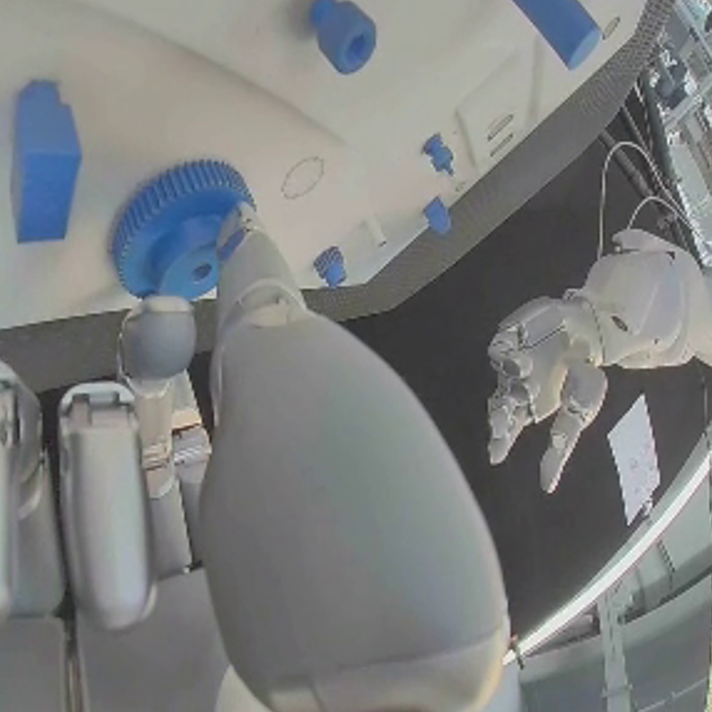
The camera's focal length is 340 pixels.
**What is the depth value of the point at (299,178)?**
~0.155 meters

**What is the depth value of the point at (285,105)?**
~0.109 meters

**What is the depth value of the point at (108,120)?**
~0.066 meters

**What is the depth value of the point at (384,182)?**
~0.217 meters

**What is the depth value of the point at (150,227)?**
~0.098 meters

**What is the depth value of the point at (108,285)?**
~0.120 meters

